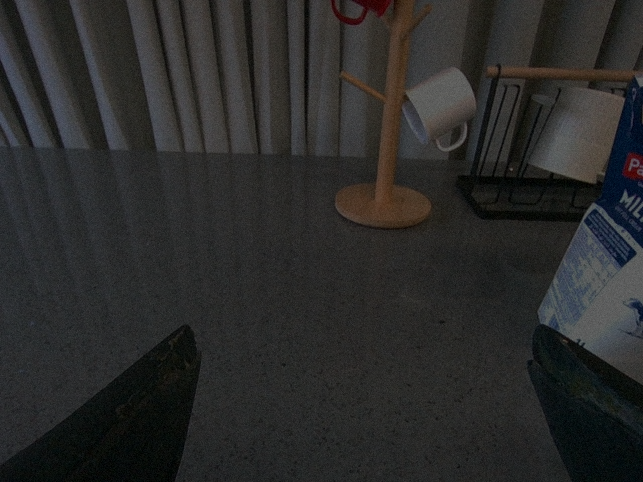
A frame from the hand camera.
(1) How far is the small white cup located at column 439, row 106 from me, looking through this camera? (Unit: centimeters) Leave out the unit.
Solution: 45.2
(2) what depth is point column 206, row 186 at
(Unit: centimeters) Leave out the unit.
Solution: 59.9
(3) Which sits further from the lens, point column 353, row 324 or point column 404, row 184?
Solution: point column 404, row 184
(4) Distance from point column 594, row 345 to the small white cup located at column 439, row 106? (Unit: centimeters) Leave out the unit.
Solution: 29.5
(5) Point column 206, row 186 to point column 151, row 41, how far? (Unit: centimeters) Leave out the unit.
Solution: 26.8
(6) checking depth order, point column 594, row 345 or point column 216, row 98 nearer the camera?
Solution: point column 594, row 345
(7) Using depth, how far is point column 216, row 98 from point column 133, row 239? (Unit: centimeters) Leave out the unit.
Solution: 35.2
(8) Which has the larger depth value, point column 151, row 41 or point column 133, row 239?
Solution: point column 151, row 41
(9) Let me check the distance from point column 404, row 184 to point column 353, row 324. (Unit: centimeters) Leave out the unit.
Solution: 36.2
